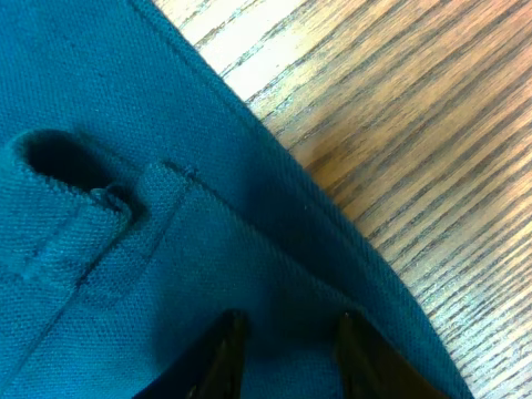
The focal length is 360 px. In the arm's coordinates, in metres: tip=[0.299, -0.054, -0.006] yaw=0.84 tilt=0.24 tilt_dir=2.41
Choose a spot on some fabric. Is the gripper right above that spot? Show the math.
Fabric: at (136, 217)
Going straight down, the gripper lands at: (289, 330)
Offset right in the picture ~ -0.037 m
Offset up in the picture ~ 0.030 m
Picture right, in the arm's axes = (cos(yaw), sin(yaw)) = (cos(0.84), sin(0.84)) = (0.667, 0.745)
Picture up, in the arm's axes = (-sin(yaw), cos(yaw)) = (-0.745, 0.667)
Move = offset right * picture right + offset up * picture up = -0.037 * (0.667, 0.745) + 0.030 * (-0.745, 0.667) = (-0.047, -0.008) m
New position = tip + move = (0.299, -0.054) + (-0.047, -0.008) = (0.252, -0.062) m
Length of the move = sqrt((-0.047)**2 + (-0.008)**2) = 0.048 m
Lined up (within 0.02 m)? 0.048 >= 0.02, so no
